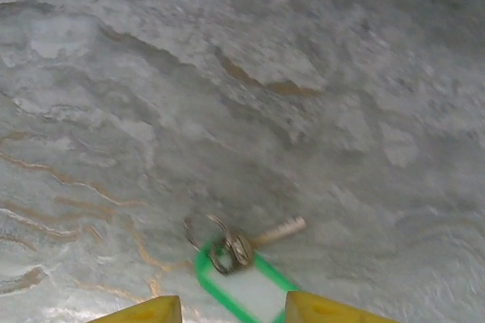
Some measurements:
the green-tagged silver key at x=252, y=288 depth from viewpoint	5.1 inches
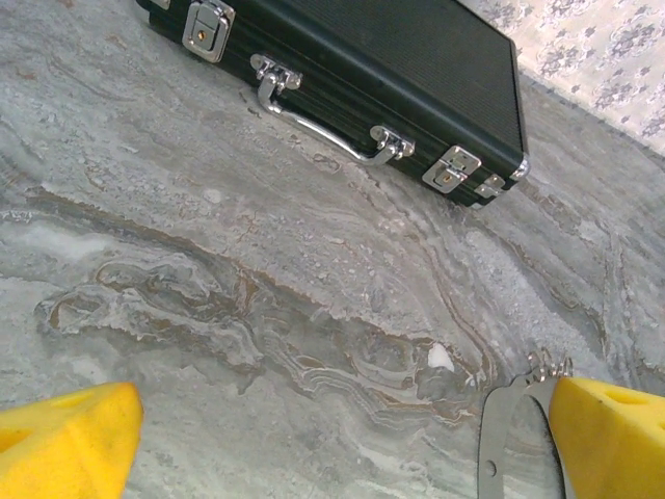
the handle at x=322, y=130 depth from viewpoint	12.0 inches
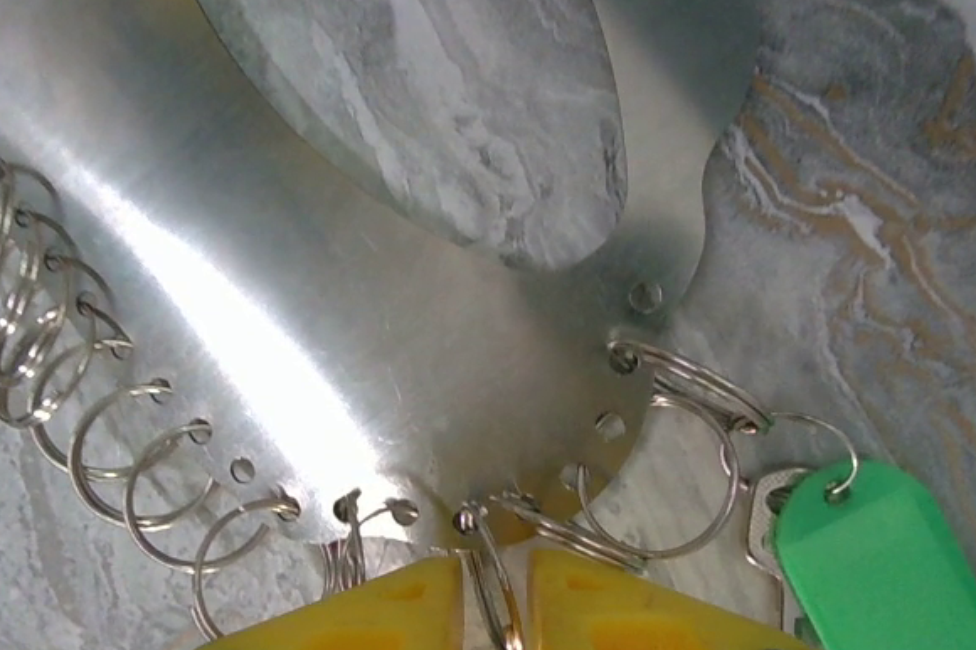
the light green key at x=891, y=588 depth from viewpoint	3.4 inches
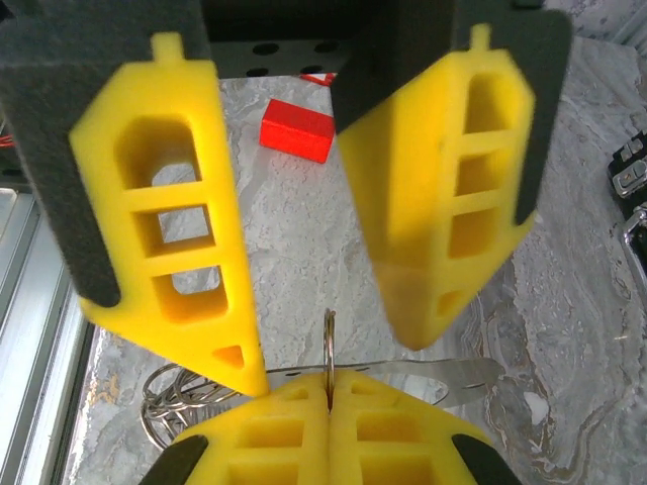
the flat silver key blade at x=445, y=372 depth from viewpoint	10.8 inches
